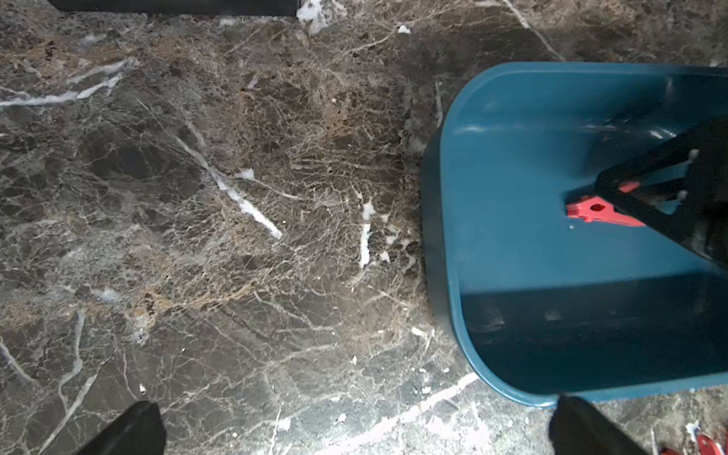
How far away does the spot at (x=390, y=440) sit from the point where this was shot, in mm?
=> Approximately 255 mm.
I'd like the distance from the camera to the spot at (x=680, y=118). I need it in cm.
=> The depth is 28.6 cm.
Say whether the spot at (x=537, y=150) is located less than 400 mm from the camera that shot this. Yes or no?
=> yes
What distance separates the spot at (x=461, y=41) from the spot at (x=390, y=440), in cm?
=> It comes to 25.1 cm.
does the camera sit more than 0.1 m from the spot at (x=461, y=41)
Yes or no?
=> yes
